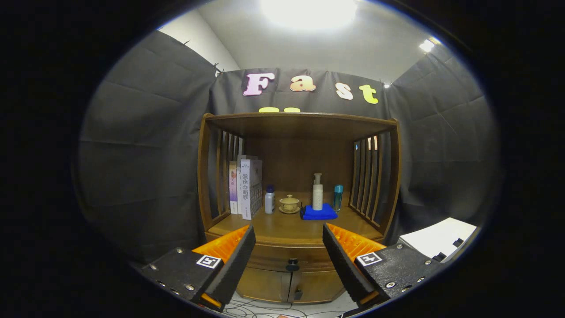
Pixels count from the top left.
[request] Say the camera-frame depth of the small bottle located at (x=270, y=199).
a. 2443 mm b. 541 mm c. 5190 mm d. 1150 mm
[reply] b.
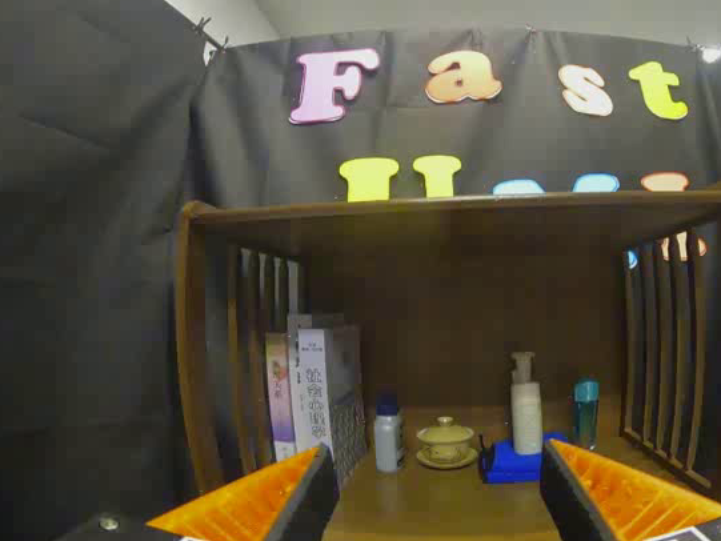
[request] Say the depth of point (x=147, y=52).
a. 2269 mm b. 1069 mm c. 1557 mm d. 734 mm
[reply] b.
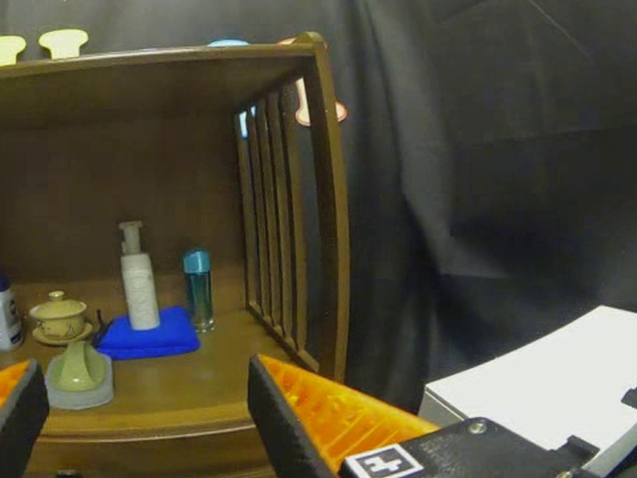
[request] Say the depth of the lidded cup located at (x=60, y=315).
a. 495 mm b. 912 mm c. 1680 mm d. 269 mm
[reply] a.
